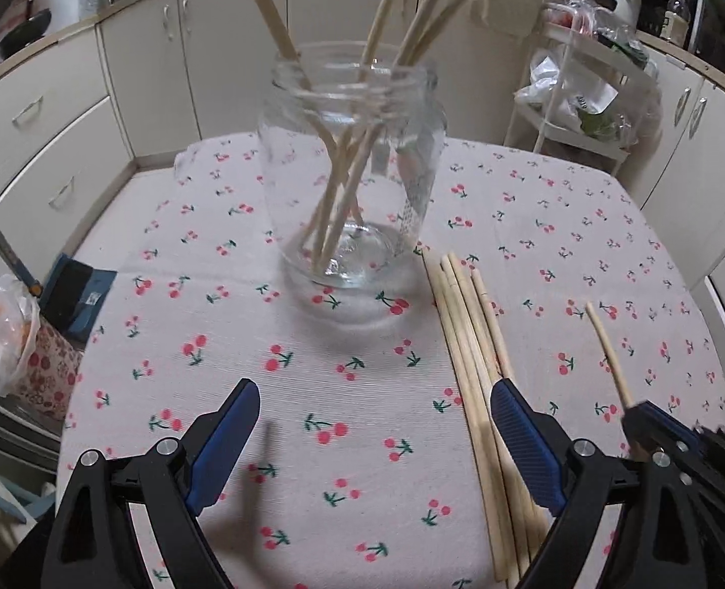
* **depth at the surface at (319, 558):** 9 cm
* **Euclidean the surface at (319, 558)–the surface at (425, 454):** 7 cm
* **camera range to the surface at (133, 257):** 18 cm
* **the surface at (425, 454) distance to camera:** 12 cm
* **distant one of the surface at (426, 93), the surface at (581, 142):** The surface at (581, 142)
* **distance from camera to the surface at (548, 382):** 14 cm
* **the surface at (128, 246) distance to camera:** 78 cm
